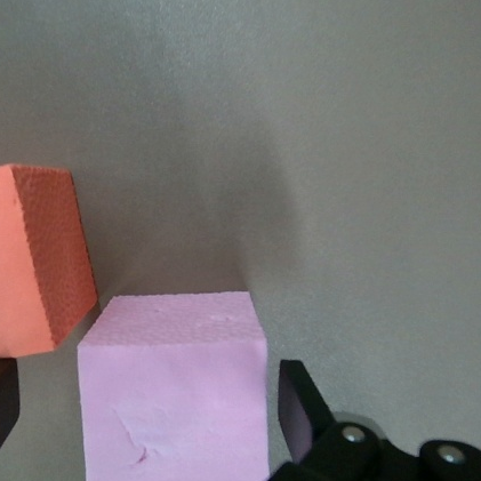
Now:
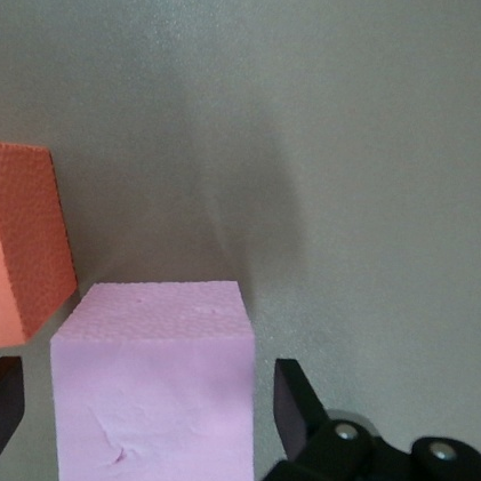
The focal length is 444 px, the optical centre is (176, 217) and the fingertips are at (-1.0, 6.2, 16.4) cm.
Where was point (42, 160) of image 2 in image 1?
[65, 181]
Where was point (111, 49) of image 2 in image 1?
[126, 78]
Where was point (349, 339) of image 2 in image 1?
[357, 346]
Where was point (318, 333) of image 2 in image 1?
[327, 340]
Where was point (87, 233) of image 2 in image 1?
[106, 249]
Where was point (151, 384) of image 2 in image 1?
[170, 386]
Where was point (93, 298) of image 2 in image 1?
[113, 309]
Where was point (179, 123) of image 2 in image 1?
[191, 144]
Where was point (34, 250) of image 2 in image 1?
[60, 265]
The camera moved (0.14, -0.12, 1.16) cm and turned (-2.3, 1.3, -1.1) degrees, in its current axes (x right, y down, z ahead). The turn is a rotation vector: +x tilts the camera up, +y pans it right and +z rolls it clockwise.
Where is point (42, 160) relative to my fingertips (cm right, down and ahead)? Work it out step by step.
In image 1: (65, 181)
Lens distortion: small, but there's too little parallax to triangulate reliably
Depth by eye ≈ 17.0 cm
Right of the camera = (x - centre x) · depth / focal length = (42 - 176) · 17.0 / 444 = -5.1 cm
Down from the camera = (y - centre y) · depth / focal length = (160 - 217) · 17.0 / 444 = -2.2 cm
Offset = (right, down, depth) - fingertips = (-5.1, -2.2, 17.0) - (-1.0, 6.2, 16.4) = (-4.1, -8.4, 0.6) cm
Is that point where the fingertips would close? no
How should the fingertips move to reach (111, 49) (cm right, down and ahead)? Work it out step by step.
In image 1: (126, 78)
Lens distortion: small
With the camera's turn undone = (126, 78) rotated by (2.3, -1.3, 1.1) degrees = (118, 57)
Parallax in y = 57 - 49 = 8 px, too small to triangulate
Depth by eye ≈ 17.4 cm
Right of the camera = (x - centre x) · depth / focal length = (111 - 176) · 17.4 / 444 = -2.5 cm
Down from the camera = (y - centre y) · depth / focal length = (49 - 217) · 17.4 / 444 = -6.6 cm
Offset = (right, down, depth) - fingertips = (-2.5, -6.6, 17.4) - (-1.0, 6.2, 16.4) = (-1.5, -12.8, 1.0) cm
Is that point where the fingertips would close? no
